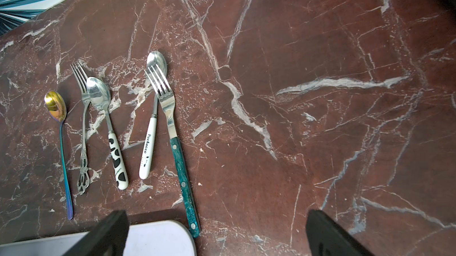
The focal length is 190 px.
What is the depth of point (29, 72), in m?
0.412
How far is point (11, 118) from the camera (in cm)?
39.8
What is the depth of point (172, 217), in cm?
24.8
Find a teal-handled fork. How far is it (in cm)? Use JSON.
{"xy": [158, 80], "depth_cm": 28.7}
